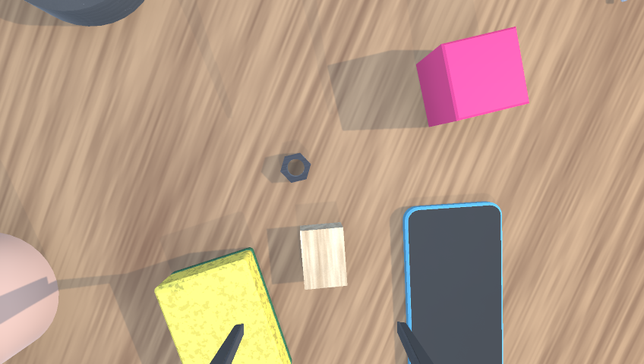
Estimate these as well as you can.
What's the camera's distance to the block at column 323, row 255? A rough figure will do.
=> Roughly 23 cm from the viewpoint.
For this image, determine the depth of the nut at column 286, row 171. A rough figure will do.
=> 23 cm from the camera.
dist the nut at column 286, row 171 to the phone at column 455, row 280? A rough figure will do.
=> Just about 15 cm.
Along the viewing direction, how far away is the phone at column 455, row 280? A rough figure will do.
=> It's 24 cm away.
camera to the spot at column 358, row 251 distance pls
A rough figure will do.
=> 25 cm, roughly.
